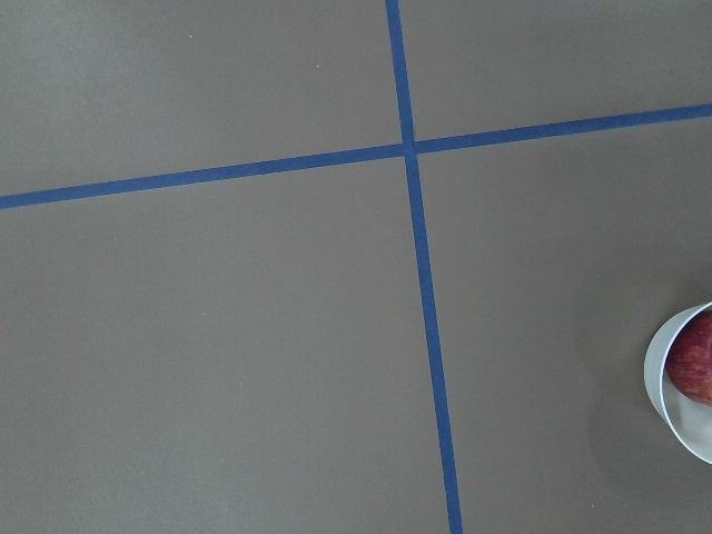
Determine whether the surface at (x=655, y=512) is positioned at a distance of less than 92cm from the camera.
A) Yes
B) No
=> A) Yes
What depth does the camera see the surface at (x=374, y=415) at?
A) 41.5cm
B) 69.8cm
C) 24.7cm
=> A) 41.5cm
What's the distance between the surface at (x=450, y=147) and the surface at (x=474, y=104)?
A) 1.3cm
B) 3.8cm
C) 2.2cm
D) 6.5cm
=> B) 3.8cm
